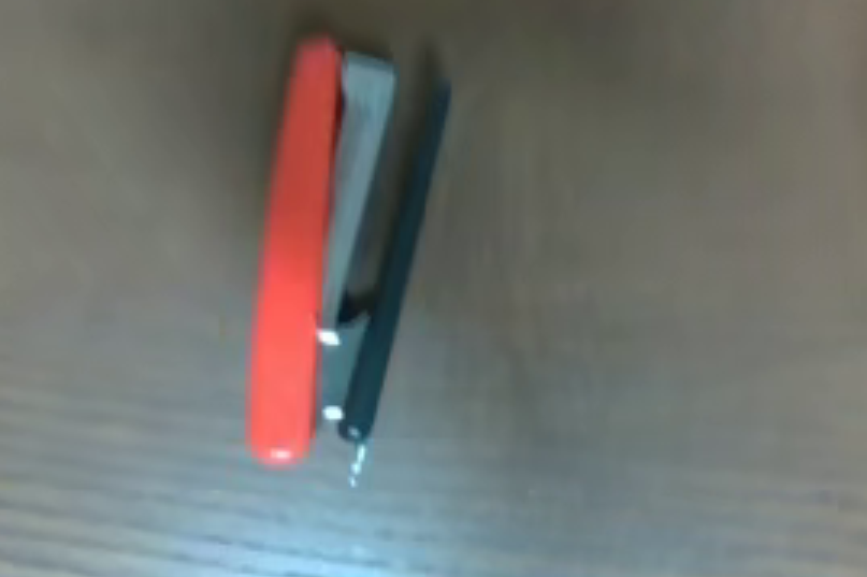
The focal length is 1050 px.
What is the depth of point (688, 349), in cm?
27.1
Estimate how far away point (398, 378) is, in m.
0.268
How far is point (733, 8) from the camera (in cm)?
27.8
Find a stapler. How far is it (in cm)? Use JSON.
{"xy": [320, 330], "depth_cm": 25.0}
